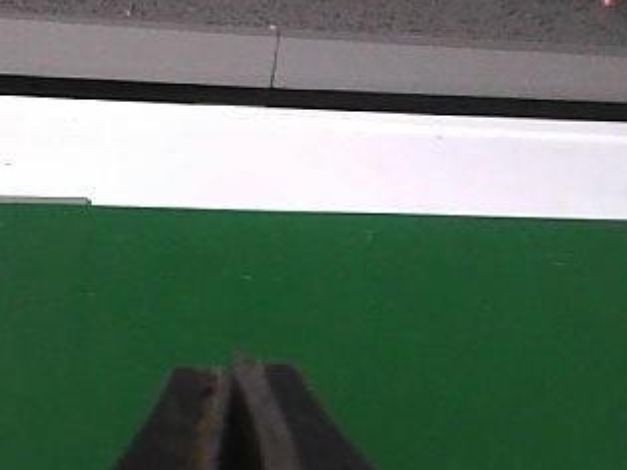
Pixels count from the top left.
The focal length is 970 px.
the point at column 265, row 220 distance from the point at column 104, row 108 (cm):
20.6
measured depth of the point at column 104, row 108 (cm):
58.5
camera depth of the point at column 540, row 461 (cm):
34.8
